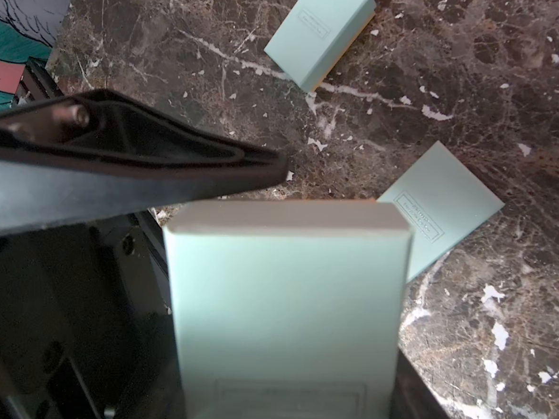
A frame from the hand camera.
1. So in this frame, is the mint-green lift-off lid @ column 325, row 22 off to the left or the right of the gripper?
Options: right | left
right
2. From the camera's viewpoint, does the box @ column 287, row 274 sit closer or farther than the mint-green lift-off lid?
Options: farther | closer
closer
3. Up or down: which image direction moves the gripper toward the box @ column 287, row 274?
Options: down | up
up
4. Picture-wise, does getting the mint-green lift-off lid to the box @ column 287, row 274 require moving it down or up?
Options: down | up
down
